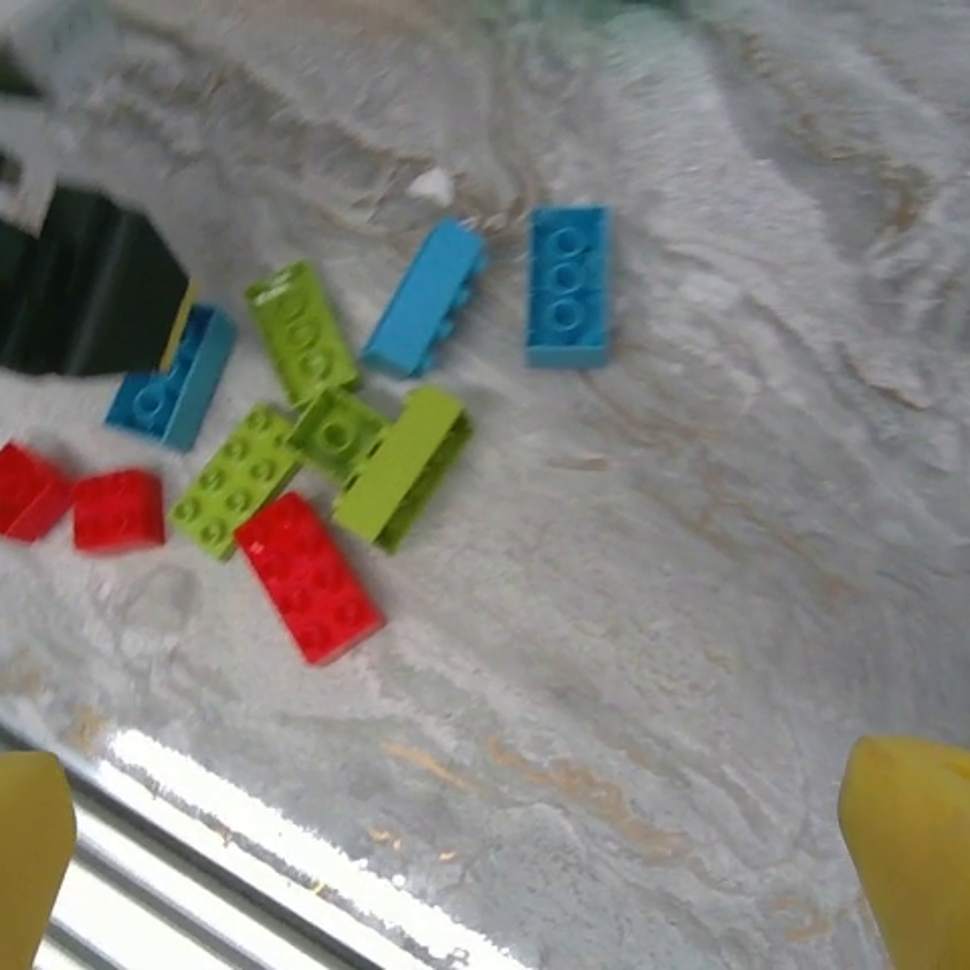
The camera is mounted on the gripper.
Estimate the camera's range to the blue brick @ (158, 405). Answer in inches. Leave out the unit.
13.2

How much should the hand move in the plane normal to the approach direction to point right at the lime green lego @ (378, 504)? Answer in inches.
1.0 left / 2.4 down

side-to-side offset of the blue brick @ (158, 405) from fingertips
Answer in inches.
4.8 left

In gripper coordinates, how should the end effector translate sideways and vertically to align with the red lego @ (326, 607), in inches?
1.8 left / 3.9 down

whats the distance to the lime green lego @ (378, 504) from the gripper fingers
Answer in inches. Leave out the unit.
8.2

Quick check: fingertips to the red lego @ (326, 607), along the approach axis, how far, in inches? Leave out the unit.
7.3

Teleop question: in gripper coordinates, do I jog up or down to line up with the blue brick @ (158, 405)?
down

